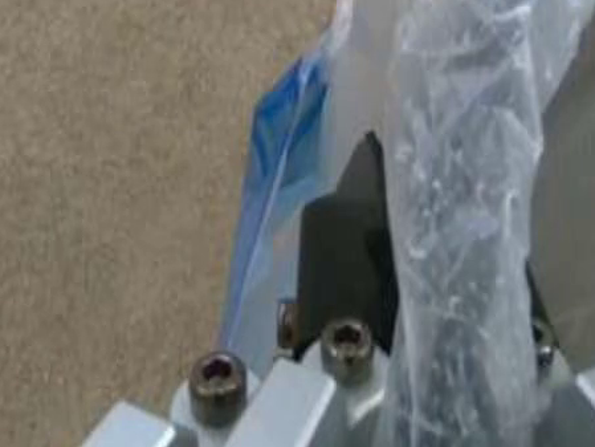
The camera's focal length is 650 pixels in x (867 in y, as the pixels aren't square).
Compute the depth of the surface at (139, 288) in camera coordinates.
A: 224 mm
B: 366 mm
Answer:
B
From this vantage point, how far off is the surface at (166, 198)?
A: 751 mm
B: 380 mm
Answer:
B
Let me know the depth of the surface at (214, 125).
A: 396 mm
B: 849 mm
C: 1822 mm
Answer:
A
From the camera's point of view, how much farther is the surface at (119, 40) than the surface at (1, 410)?
A: 107 mm
B: 61 mm
C: 188 mm
D: 331 mm
Answer:
B
Find the depth of the surface at (170, 309).
A: 1607 mm
B: 598 mm
C: 365 mm
D: 980 mm
Answer:
C
